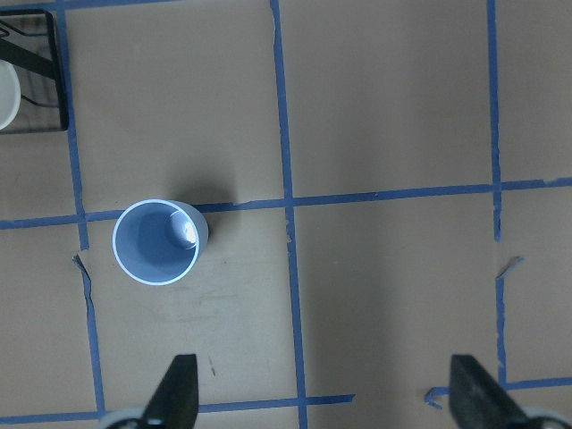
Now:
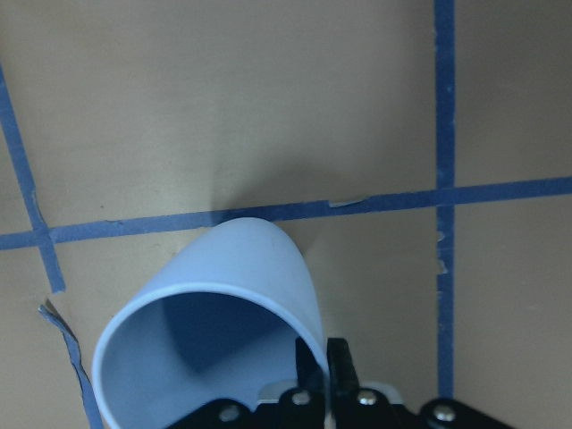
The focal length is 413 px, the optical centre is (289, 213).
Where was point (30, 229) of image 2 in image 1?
[75, 213]
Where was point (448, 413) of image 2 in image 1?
on the gripper
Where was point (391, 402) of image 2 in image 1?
on the gripper
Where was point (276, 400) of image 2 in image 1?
on the gripper
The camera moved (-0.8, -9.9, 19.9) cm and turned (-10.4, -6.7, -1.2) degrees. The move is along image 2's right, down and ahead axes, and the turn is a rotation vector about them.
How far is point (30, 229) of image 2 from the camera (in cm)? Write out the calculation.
Match in image 1: (75, 213)
Lens distortion: small
Without the rotation = (75, 213) rotated by (10.4, 6.7, 1.2) degrees = (131, 135)
Parallax in x = 131 - 30 = 101 px
Pixels from centre = 131 - 289 = -158 px
Depth = (focal length * move right - pixels from centre * move ahead) / parallax = (413 * (-0.8) - (-158) * 19.9) / 101 = (-330.4 - (-3144.2)) / 101 = 2813.8 / 101 = 27.9 cm
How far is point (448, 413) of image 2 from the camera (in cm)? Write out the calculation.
Match in image 1: it moves with the camera, so can't triangulate
Depth ~ 10.8 cm
